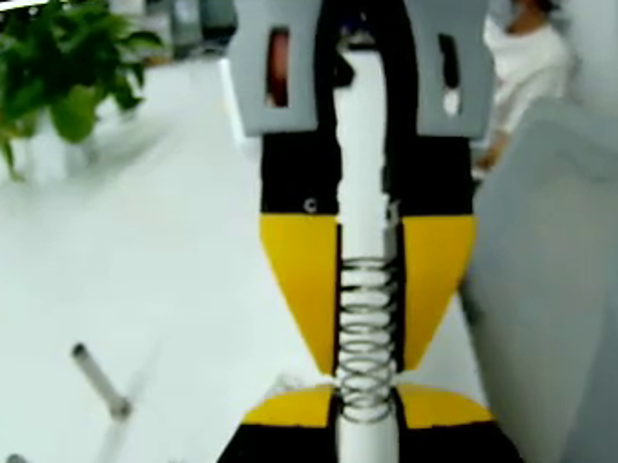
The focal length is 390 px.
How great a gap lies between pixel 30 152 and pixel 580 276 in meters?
0.72

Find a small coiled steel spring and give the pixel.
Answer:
(367, 305)

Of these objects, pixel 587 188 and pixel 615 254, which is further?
pixel 587 188

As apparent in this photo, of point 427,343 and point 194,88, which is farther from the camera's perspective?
point 194,88

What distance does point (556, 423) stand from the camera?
0.540 feet

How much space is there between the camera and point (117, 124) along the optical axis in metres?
0.80

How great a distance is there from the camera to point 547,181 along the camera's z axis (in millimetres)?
232

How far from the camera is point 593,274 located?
180mm

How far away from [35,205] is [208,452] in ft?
1.57

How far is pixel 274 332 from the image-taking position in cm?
26.3

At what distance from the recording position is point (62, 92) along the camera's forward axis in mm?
447

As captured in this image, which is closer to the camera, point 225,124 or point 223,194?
point 223,194

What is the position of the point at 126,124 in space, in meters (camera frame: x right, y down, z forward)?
(-0.418, -0.231, 0.785)

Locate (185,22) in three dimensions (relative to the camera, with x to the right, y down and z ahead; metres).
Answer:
(-1.829, -2.870, 4.698)

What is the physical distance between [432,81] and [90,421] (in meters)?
0.26

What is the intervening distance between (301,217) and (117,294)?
10.63 inches

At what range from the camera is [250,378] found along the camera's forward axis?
0.758 feet

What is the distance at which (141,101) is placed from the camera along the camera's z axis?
0.59m
